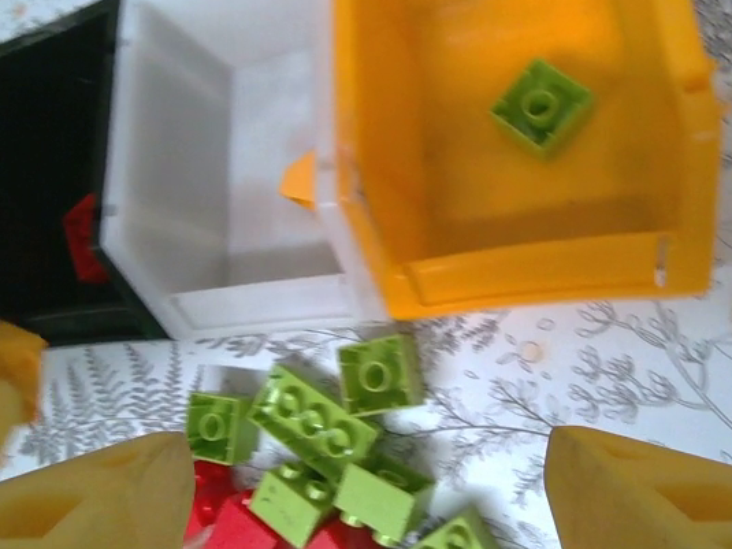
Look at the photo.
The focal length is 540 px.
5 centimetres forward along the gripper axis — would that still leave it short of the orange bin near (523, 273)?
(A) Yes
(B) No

A

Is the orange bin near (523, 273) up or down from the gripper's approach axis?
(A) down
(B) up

A

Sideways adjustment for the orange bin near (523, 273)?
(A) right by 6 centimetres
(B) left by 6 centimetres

A

